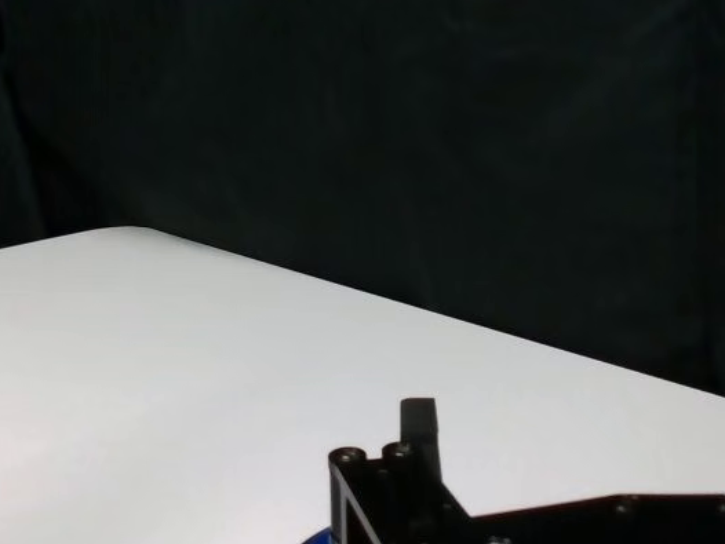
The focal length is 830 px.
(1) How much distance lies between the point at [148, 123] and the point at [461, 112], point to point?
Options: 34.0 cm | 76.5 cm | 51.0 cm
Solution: 34.0 cm
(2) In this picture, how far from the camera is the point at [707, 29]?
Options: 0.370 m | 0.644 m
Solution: 0.370 m
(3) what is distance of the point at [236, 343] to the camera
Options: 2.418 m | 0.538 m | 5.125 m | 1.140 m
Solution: 0.538 m
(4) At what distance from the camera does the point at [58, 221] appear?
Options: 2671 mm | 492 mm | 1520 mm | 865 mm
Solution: 865 mm
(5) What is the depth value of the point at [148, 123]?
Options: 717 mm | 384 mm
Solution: 717 mm
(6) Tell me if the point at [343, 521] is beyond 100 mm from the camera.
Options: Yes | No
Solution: Yes
